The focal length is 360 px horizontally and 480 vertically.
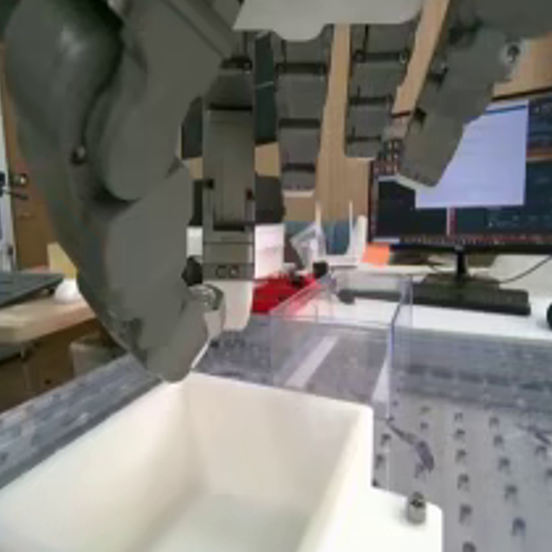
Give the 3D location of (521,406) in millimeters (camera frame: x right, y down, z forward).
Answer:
(200, 80, 289)

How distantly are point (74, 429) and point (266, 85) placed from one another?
1178 mm

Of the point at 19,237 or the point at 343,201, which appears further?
the point at 19,237

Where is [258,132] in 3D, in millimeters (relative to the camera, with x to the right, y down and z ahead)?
(-62, -393, 1316)

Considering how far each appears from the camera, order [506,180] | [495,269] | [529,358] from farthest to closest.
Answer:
1. [495,269]
2. [506,180]
3. [529,358]

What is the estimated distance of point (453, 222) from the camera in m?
1.007

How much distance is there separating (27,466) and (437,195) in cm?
104.5

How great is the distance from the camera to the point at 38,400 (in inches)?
13.16

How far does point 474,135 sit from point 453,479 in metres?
0.969

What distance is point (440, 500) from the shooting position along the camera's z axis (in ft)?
0.647

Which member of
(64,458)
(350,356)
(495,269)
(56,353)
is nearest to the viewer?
(64,458)

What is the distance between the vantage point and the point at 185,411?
19.8 centimetres

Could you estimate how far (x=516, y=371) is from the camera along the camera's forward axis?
0.346 m

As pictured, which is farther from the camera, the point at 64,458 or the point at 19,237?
the point at 19,237

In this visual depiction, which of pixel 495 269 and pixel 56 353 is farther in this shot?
pixel 56 353

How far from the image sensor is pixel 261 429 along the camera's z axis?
0.593 ft

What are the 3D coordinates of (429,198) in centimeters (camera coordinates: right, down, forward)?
(44.6, -17.0, 104.2)

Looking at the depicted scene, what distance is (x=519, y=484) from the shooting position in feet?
0.682

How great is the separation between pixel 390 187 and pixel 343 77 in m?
1.817

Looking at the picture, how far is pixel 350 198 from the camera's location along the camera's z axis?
8.907 ft

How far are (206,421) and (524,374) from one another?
0.312m

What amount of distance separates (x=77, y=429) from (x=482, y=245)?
1.000 m

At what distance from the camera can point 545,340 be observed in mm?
625
